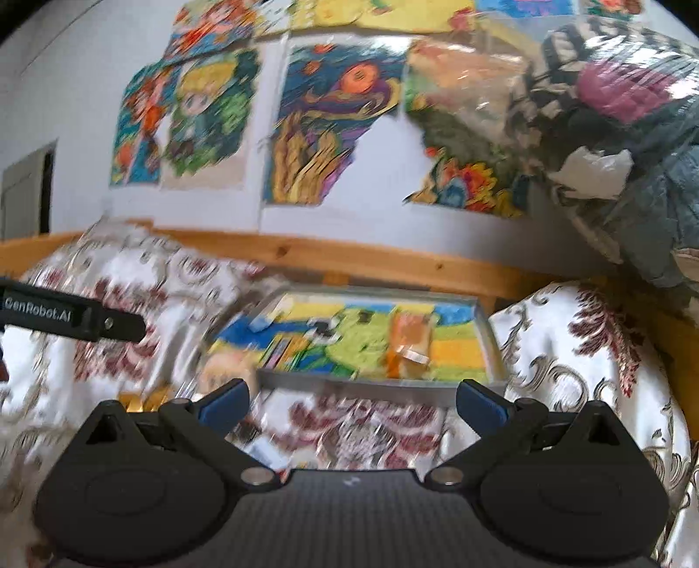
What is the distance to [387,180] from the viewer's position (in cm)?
59.2

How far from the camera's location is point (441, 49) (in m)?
0.497

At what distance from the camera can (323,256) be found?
577mm

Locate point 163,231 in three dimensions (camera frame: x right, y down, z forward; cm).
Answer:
(-43.8, -16.5, 64.5)

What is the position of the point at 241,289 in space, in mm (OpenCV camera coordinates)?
(-187, -23, 521)

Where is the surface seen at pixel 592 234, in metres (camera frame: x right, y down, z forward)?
(0.346, -0.099, 0.367)

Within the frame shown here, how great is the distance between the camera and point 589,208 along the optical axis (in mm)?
328

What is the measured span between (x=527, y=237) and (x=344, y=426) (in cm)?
49.7

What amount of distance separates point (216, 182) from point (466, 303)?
58.9cm

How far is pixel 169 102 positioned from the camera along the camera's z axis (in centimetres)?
63.3

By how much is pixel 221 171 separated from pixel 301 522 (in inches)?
29.52

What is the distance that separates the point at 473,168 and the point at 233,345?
0.524 metres

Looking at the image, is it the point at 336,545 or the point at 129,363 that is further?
the point at 129,363

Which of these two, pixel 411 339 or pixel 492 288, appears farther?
pixel 492 288

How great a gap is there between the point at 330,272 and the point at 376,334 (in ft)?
0.525

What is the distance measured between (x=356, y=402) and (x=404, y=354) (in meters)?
0.075

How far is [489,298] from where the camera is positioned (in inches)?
20.99

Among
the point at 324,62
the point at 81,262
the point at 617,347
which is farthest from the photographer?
the point at 324,62

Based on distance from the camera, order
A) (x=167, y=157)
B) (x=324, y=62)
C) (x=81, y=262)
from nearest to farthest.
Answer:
(x=81, y=262) < (x=324, y=62) < (x=167, y=157)

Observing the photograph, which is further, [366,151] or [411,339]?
[366,151]

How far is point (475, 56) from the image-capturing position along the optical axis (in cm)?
48.7

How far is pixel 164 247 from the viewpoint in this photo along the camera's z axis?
48.5cm

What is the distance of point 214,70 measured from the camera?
593mm
